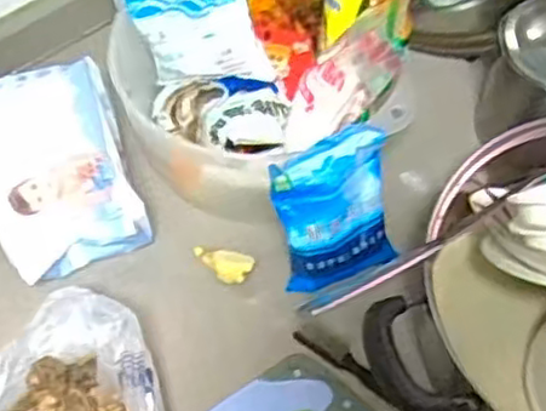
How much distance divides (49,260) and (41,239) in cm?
1.7

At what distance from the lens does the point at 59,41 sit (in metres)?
0.81

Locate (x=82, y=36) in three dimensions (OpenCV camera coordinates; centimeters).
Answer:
(-18.6, -16.2, 81.5)

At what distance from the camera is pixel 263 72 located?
713 millimetres

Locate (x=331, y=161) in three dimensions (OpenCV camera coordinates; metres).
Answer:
(0.044, -0.031, 0.604)

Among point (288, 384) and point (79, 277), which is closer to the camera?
point (288, 384)

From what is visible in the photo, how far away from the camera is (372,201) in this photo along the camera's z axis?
2.088 ft

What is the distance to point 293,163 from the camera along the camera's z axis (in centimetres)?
60.4

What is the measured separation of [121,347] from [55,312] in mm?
72

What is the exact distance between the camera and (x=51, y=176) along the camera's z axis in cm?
60.5

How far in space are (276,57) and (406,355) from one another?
0.30m

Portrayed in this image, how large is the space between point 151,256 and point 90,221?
0.07 metres

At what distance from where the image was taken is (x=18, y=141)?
643 mm

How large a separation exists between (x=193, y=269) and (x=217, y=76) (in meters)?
0.17

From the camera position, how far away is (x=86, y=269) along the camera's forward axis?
665 millimetres

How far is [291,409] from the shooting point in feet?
1.93

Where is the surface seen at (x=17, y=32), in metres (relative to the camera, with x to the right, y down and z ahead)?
(-0.239, -0.160, 0.784)

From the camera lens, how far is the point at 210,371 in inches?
24.48

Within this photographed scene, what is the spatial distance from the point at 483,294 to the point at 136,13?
0.37 metres
